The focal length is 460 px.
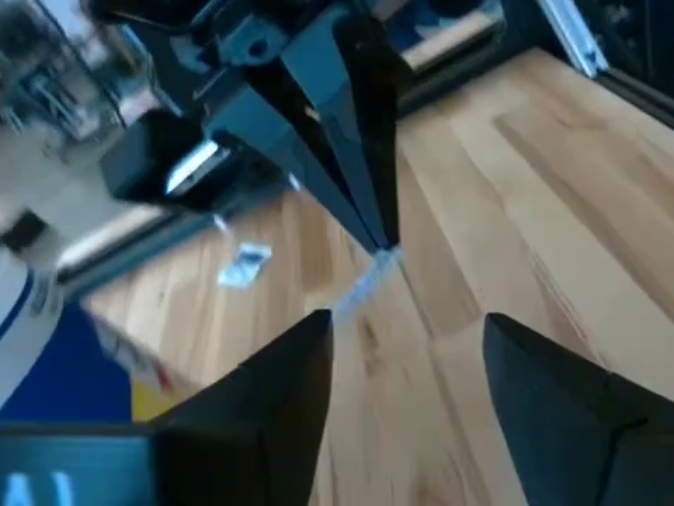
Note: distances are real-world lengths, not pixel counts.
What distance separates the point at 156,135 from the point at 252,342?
0.26m

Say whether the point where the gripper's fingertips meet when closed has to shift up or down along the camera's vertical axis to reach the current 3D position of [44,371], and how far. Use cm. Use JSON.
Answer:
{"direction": "down", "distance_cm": 3.1}

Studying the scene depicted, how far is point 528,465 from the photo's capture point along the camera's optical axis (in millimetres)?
81

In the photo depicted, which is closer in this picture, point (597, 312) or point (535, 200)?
point (597, 312)

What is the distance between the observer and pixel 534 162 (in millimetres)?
394

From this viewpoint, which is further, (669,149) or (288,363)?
(669,149)

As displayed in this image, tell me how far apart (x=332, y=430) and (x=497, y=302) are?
144 mm

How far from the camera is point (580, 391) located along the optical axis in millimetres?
66

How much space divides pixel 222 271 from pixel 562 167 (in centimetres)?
37.3

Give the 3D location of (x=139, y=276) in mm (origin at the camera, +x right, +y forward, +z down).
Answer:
(-266, 639, 32)

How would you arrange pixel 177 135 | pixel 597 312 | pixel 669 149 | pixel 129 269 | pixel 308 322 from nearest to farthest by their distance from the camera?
pixel 308 322 < pixel 177 135 < pixel 597 312 < pixel 669 149 < pixel 129 269

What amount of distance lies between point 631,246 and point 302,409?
29.1cm

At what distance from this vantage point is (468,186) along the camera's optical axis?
41.8cm

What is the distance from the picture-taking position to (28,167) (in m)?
4.35

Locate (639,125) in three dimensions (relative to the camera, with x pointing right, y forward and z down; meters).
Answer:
(0.253, 0.358, -0.106)

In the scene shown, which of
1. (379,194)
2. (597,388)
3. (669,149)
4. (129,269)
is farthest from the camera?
(129,269)

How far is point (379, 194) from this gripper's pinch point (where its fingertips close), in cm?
7.4

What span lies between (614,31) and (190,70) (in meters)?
0.45

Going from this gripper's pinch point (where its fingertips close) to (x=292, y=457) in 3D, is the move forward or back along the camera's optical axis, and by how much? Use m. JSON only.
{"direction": "back", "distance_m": 0.037}

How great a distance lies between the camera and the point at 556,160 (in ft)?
1.25

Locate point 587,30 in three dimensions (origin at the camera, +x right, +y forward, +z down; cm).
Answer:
(24.4, 42.3, -21.7)

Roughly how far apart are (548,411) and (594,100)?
432 millimetres

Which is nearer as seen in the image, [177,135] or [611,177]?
[177,135]

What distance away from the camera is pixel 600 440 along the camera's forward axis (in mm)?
60

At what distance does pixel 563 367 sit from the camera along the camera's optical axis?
7.5 cm

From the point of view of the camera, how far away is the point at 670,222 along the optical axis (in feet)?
0.92

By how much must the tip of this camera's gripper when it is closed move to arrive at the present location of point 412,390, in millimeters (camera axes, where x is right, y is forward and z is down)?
(31, 190, 71)
